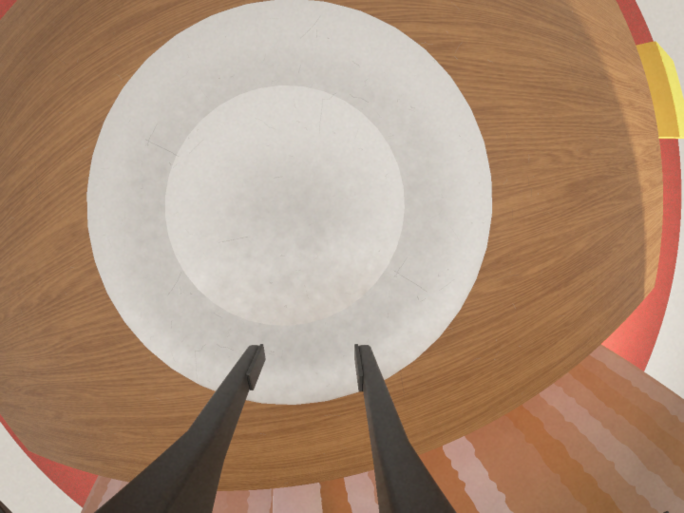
Q: Depth estimate for the plate at (289, 199), please.
a) 6.1 cm
b) 15.2 cm
c) 9.7 cm
d) 23.9 cm
A: b) 15.2 cm
Q: Point (329, 150) is how far from the camera?
a) 31.0 cm
b) 14.8 cm
A: b) 14.8 cm
Q: Work out how far point (407, 390) is from the camera's viewpoint.
a) 20.6 cm
b) 11.1 cm
A: a) 20.6 cm
Q: When you look at this picture and think about how far things are from the camera, which would you say is nearer, point (560, 134) or point (257, 72)?
a) point (560, 134)
b) point (257, 72)
A: b) point (257, 72)
Q: Depth-wise, point (254, 74) or point (531, 418): which comes first?
a) point (254, 74)
b) point (531, 418)
A: a) point (254, 74)
Q: How far off is point (69, 372) from whoever took this picture?
a) 15.7 cm
b) 43.4 cm
c) 26.1 cm
A: a) 15.7 cm
